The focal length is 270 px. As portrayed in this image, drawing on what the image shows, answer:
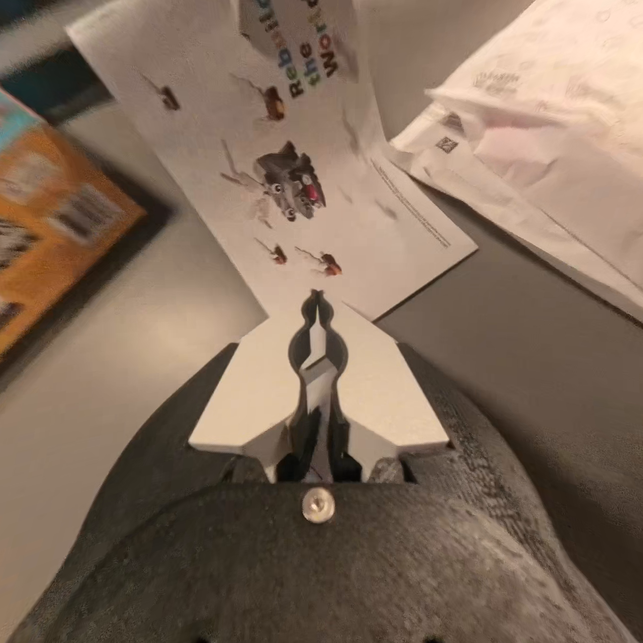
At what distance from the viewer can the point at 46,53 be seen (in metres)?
0.27

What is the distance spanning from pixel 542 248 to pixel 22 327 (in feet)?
0.99

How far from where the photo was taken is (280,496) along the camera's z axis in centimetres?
5.1

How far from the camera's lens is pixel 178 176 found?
15.3 cm

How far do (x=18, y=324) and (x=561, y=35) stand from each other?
1.153 feet

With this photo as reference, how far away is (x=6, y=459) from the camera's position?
160 millimetres

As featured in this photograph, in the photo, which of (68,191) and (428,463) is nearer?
(428,463)

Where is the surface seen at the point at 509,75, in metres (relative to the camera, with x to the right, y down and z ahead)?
(0.100, -0.131, 0.144)

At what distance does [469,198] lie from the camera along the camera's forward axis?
154mm

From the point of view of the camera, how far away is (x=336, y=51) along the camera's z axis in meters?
0.15

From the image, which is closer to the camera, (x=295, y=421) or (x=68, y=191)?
(x=295, y=421)

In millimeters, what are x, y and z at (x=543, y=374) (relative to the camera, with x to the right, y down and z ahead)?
(113, 27, 137)

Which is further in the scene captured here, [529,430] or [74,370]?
[74,370]

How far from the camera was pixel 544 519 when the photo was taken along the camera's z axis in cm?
5.2

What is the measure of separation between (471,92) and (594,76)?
55 mm

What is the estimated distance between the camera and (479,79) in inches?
5.93

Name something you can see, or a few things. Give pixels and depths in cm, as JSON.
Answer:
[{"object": "white instruction booklet", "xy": [313, 156], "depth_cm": 17.1}, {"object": "orange box", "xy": [52, 215], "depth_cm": 15.6}, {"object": "grey table", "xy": [104, 348], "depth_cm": 17.2}]

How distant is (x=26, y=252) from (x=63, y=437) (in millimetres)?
110
